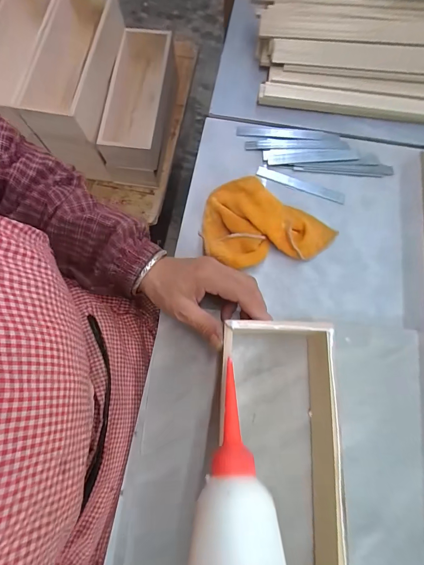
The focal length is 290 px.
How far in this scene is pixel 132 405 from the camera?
324mm

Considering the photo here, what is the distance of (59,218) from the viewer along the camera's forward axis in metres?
0.263

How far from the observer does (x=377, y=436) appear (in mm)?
297

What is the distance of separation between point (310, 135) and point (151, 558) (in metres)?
0.509

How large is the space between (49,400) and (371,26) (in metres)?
0.518

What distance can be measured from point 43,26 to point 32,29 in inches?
1.12

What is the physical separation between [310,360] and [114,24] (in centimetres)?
72.2

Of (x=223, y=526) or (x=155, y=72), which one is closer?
(x=223, y=526)

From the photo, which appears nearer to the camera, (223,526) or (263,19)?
(223,526)

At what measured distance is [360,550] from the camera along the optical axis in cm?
27.7

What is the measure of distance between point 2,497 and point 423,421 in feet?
1.166

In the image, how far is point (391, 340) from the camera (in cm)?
32.3

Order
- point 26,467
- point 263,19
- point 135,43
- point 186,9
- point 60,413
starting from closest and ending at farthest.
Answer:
1. point 26,467
2. point 60,413
3. point 263,19
4. point 135,43
5. point 186,9

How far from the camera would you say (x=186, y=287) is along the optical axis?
282 mm

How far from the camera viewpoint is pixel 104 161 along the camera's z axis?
589 millimetres

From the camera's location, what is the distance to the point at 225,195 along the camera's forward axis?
1.140 ft

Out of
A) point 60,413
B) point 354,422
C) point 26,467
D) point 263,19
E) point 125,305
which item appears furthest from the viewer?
point 263,19

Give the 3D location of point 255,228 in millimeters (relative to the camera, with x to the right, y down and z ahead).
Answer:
(50, -62, 339)

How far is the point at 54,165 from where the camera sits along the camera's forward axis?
0.279 metres

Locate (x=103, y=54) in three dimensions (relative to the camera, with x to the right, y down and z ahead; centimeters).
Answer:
(-22.9, -48.3, 61.8)

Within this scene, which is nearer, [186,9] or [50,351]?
[50,351]

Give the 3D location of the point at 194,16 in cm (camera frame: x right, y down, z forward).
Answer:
(-9.0, -133.8, 146.9)

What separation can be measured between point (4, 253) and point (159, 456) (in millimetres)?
245
